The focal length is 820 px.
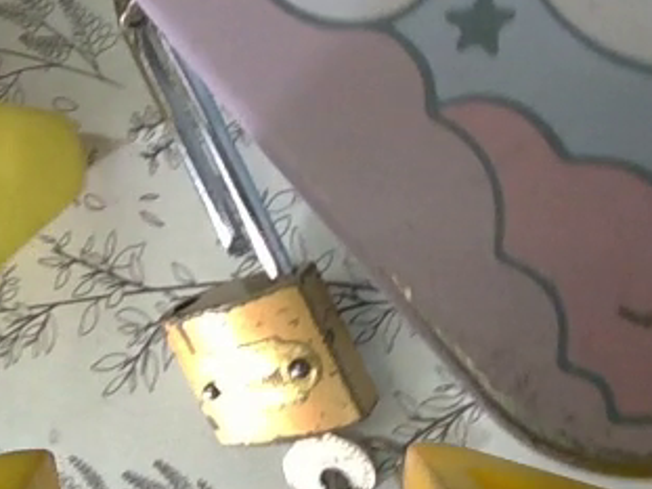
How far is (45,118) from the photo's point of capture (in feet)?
0.45

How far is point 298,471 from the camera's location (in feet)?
0.49

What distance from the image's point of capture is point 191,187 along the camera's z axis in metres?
0.16

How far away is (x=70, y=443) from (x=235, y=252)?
0.05 meters

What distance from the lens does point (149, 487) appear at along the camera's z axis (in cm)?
15.5

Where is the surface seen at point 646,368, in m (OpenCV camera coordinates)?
(0.024, 0.009, 0.065)

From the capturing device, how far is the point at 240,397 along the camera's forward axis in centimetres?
13.6

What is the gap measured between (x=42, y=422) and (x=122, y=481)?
21 millimetres

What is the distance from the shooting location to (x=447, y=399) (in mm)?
144

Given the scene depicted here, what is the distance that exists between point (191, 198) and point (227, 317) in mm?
36

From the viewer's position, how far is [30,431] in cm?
16.4

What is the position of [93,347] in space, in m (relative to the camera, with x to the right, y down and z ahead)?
(-0.047, 0.021, 0.162)

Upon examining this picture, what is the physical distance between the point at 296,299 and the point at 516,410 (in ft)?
0.22

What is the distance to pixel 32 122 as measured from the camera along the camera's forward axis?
134mm

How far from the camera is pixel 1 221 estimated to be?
0.13m

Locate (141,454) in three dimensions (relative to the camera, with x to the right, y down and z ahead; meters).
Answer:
(-0.035, 0.040, 0.157)
